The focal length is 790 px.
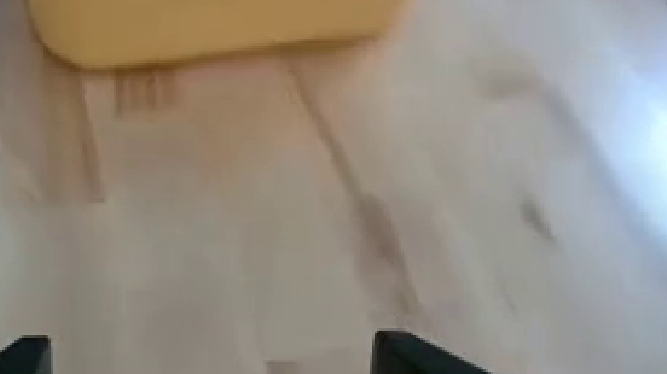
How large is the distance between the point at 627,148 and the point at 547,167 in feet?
0.135

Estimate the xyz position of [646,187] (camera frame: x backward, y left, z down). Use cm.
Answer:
(-36.7, -12.7, 0.1)

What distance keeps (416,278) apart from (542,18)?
184 mm

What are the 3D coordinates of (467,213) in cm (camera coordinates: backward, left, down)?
(-33.7, -5.1, 1.1)

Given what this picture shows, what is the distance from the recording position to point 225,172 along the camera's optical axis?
325 millimetres

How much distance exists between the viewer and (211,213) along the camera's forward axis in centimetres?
30.9

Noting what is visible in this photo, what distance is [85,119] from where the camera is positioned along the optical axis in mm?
329

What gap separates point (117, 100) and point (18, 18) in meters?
0.074

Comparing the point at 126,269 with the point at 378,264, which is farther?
the point at 378,264

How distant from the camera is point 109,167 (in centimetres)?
31.3

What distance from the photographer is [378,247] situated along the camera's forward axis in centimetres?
31.6

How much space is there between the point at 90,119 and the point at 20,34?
6.5cm

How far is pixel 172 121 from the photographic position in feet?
1.107

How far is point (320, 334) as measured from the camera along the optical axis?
0.284 m

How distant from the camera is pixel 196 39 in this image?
0.346 metres

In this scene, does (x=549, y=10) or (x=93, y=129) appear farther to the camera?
(x=549, y=10)

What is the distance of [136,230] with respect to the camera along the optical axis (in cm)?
29.6

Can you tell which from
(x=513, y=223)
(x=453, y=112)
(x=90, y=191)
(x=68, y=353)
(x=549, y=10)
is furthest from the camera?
(x=549, y=10)

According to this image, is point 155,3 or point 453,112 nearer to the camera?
point 155,3

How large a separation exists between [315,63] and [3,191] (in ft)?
0.513

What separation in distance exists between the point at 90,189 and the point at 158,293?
0.183 ft

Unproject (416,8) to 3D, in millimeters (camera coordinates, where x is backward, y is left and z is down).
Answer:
(-419, -38, -88)

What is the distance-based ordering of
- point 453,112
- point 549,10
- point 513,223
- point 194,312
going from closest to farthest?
point 194,312 → point 513,223 → point 453,112 → point 549,10
